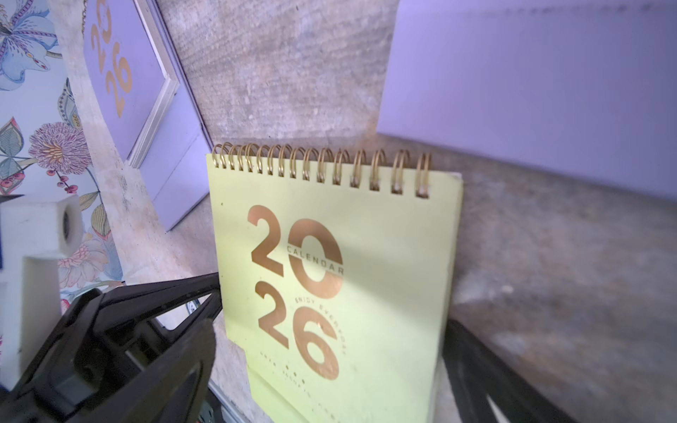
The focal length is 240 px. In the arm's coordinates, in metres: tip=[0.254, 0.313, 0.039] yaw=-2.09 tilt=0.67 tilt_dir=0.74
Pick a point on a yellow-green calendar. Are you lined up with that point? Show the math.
Yellow-green calendar: pixel (335, 230)
Going straight down, the gripper lands at: (346, 322)
Error right in the image: about -0.007 m
Error up in the image: about 0.039 m
Image right, in the arm's axes = (cos(yaw), sin(yaw)) = (cos(-2.09), sin(-2.09)) = (-0.496, -0.868)
Image up, in the arm's axes = (-sin(yaw), cos(yaw)) = (0.868, -0.496)
Move = error right * image right + error up * image up = -0.007 * (-0.496, -0.868) + 0.039 * (0.868, -0.496) = (0.037, -0.013) m
Goal = tip + move = (0.254, 0.313) + (0.037, -0.013) = (0.291, 0.300) m
Length of the move = sqrt(0.037^2 + (-0.013)^2) = 0.039 m
Lined up (within 0.02 m)? 0.039 >= 0.02, so no
